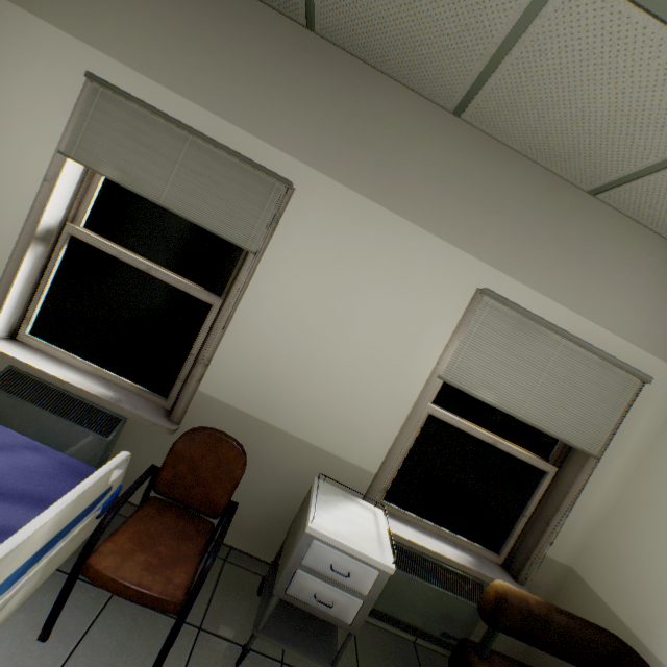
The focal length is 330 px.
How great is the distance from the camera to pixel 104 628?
1.62 meters

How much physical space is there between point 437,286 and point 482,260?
338 mm

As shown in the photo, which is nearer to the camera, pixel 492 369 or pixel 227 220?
pixel 227 220

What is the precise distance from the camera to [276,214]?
2062 mm

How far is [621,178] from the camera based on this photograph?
191 centimetres

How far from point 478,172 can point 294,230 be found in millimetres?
1235

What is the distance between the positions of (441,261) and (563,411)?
1323 millimetres

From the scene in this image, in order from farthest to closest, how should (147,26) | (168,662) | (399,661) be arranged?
(399,661) > (147,26) > (168,662)

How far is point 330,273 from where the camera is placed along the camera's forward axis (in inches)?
84.9

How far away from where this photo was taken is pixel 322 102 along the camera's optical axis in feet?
6.73

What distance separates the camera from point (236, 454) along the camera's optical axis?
1.98 meters

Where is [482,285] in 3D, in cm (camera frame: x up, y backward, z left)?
(32, -220, -98)

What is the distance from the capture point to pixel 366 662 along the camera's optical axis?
211 centimetres

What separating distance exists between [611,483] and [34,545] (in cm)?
328

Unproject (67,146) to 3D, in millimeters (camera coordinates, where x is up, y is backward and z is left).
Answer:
(1112, -1982, 1583)

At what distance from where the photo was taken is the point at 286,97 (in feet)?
6.69

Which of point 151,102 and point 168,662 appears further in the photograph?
point 151,102

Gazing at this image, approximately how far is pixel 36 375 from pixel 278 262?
1.72 metres

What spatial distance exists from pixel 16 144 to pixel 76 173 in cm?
34

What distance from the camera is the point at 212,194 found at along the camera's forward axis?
6.70 ft

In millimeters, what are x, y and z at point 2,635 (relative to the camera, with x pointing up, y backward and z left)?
(-1296, -1433, 1421)

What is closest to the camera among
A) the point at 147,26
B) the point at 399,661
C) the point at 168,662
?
the point at 168,662

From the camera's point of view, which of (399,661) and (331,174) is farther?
(399,661)
